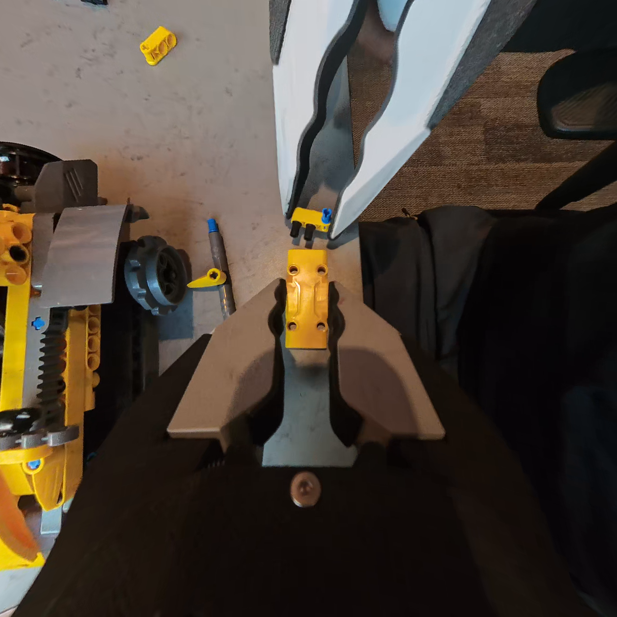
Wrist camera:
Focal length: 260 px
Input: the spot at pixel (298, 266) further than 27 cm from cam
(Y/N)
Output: N
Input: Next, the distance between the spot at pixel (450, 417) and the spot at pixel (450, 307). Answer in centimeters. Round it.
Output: roughly 21 cm
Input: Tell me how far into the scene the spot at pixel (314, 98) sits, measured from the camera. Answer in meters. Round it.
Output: I'd say 0.11 m.
